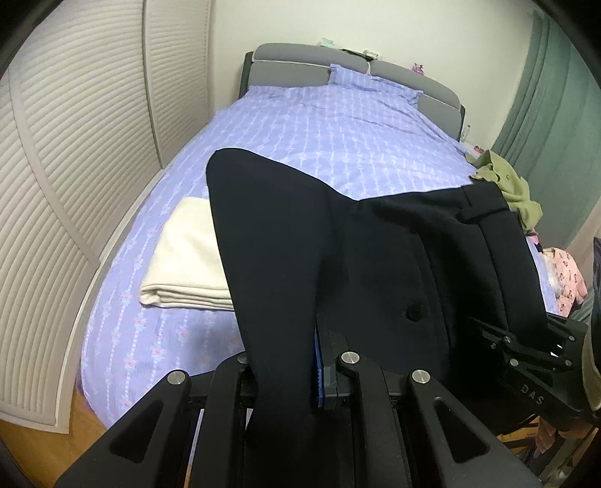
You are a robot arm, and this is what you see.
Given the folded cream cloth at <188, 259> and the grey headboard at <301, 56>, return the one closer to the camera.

The folded cream cloth

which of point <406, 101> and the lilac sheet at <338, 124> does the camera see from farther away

Point <406, 101>

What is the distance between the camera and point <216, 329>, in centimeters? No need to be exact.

39 centimeters

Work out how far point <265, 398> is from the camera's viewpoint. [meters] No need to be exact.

0.07 meters

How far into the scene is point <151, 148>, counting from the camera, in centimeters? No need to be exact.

119 centimeters

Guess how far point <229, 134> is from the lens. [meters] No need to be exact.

0.82 meters

